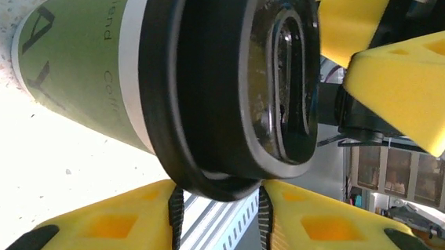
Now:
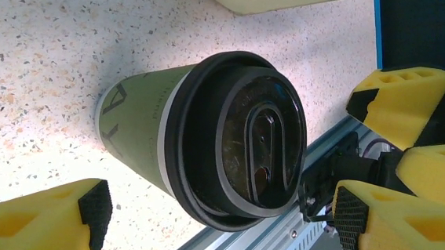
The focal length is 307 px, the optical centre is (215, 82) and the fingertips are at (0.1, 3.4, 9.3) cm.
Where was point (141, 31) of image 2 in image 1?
out of view
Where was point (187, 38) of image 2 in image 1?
out of view
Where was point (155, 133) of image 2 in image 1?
[112, 63]
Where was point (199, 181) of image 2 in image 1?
[201, 135]
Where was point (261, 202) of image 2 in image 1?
[289, 157]
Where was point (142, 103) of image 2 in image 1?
[82, 22]
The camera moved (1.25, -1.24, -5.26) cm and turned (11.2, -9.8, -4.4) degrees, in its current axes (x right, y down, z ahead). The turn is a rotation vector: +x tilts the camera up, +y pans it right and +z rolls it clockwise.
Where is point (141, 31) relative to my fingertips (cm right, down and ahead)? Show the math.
Same point in image 1: out of view, so can't triangulate
Depth by eye ≈ 24.1 cm
Right of the camera = (x − centre x) × depth ÷ focal length = (141 − 215) × 24.1 ÷ 307 = -5.8 cm
Down from the camera = (y − centre y) × depth ÷ focal length = (31 − 82) × 24.1 ÷ 307 = -4.0 cm
From the fingertips = (right, down, depth) − fingertips = (-5.8, -4.0, 24.1) − (0.1, 3.4, 9.3) = (-5.9, -7.4, 14.8) cm
Between the fingers? no
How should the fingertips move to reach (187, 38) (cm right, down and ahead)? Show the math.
Same point in image 1: out of view, so can't triangulate
Depth by eye ≈ 27.4 cm
Right of the camera = (x − centre x) × depth ÷ focal length = (187 − 215) × 27.4 ÷ 307 = -2.5 cm
Down from the camera = (y − centre y) × depth ÷ focal length = (38 − 82) × 27.4 ÷ 307 = -3.9 cm
From the fingertips = (right, down, depth) − fingertips = (-2.5, -3.9, 27.4) − (0.1, 3.4, 9.3) = (-2.6, -7.3, 18.1) cm
Between the fingers? no
